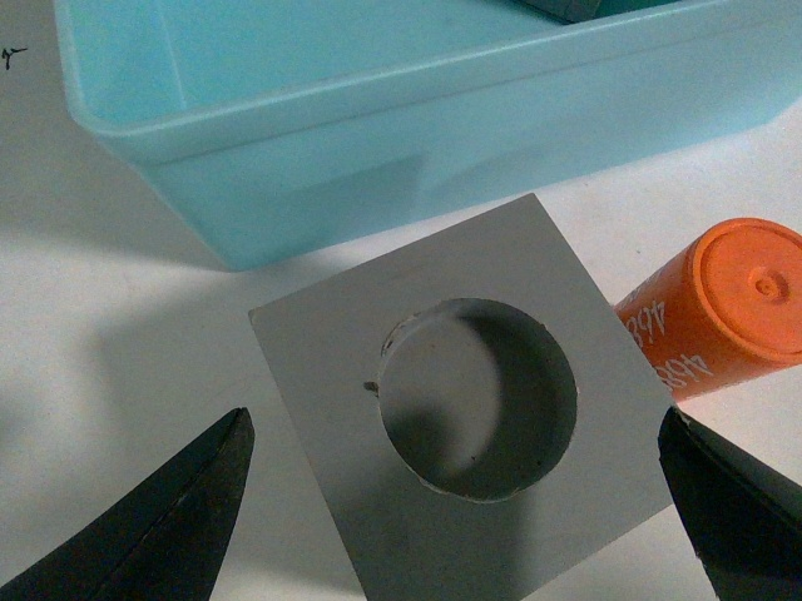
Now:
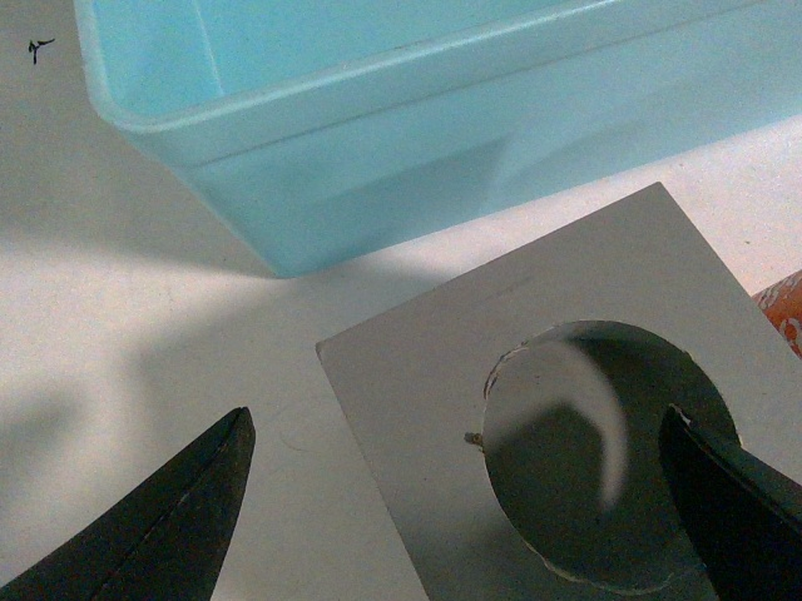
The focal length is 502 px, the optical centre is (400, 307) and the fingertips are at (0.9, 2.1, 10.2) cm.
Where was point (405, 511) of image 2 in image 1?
[313, 441]
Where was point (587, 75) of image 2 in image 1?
[487, 106]
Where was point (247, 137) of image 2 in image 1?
[203, 143]
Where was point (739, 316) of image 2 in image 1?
[587, 298]
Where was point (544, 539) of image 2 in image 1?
[423, 464]
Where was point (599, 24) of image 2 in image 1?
[491, 67]
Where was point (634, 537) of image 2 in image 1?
[496, 465]
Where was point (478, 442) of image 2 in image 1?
[374, 389]
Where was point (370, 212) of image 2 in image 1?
[310, 213]
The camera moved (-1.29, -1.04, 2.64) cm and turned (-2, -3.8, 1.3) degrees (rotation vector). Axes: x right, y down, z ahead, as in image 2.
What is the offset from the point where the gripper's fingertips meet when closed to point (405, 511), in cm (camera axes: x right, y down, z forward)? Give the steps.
Same point in image 1: (313, 441)
Lens distortion: small
Corrected for the turn = (313, 441) rotated by (2, 3.8, -1.3) degrees = (350, 423)
Disparity in y = 423 − 511 = -88 px
Pixels from centre = 423 − 307 = 116 px
Depth = (focal length × move down − pixels from centre × move ahead) / disparity = (502 × (-1.04) − 116 × 2.64) / (-88) = (-522.08 − 306.24) / (-88) = -828.32 / (-88) = 9.4 cm
Right of the camera = (x − centre x) × depth / focal length = (405 − 400) × 9.4 / 502 = 0.1 cm
Down from the camera = (y − centre y) × depth / focal length = (511 − 307) × 9.4 / 502 = 3.8 cm
From the fingertips = (right, down, depth) − fingertips = (0.1, 3.8, 9.4) − (0.9, 2.1, 10.2) = (-0.8, 1.7, -0.8) cm
Would closing now pinch that exact spot? maybe
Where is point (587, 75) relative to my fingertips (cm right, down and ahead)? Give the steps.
Same point in image 1: (487, 106)
Lens distortion: small
Corrected for the turn = (487, 106) rotated by (2, 3.8, -1.3) degrees = (518, 80)
Disparity in x = 518 − 587 = -69 px
Pixels from centre = 518 − 400 = 118 px
Depth = (focal length × move right − pixels from centre × move ahead) / disparity = (502 × (-1.29) − 118 × 2.64) / (-69) = (-647.58 − 311.52) / (-69) = -959.1 / (-69) = 13.9 cm
Right of the camera = (x − centre x) × depth / focal length = (587 − 400) × 13.9 / 502 = 5.2 cm
Down from the camera = (y − centre y) × depth / focal length = (75 − 307) × 13.9 / 502 = -6.4 cm
From the fingertips = (right, down, depth) − fingertips = (5.2, -6.4, 13.9) − (0.9, 2.1, 10.2) = (4.3, -8.5, 3.7) cm
Would closing now pinch that exact spot? no
